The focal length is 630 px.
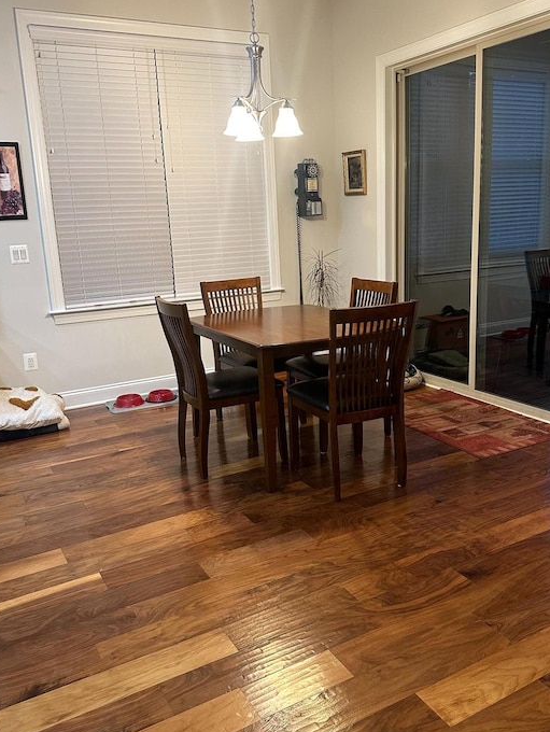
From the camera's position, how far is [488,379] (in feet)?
14.3

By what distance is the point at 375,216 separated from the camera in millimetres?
5053

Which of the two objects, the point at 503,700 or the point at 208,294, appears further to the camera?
the point at 208,294

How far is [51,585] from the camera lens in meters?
2.44

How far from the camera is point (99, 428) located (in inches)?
167

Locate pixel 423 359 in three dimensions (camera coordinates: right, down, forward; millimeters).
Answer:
(1186, -57, 4988)

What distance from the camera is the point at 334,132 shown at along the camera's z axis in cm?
538

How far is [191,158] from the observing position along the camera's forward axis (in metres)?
4.84

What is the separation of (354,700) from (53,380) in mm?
3492

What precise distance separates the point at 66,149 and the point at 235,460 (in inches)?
100

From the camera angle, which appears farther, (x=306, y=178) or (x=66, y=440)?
(x=306, y=178)

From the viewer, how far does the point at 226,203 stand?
16.6 feet

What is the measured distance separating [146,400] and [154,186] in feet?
5.30

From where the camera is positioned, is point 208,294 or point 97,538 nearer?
point 97,538

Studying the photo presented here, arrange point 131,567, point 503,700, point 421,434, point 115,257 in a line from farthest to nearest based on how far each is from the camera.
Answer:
point 115,257
point 421,434
point 131,567
point 503,700

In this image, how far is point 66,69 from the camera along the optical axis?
14.2 feet

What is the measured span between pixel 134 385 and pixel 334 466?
2.44 metres

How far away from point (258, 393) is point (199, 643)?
1.51 meters

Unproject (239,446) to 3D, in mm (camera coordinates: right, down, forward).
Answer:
(-210, 478, 3782)

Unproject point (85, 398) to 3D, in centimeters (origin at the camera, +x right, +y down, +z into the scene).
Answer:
(-141, 24, 476)

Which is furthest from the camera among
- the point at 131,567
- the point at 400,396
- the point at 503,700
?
the point at 400,396

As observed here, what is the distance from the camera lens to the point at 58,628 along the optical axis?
7.16 feet

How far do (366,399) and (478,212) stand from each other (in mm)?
1914
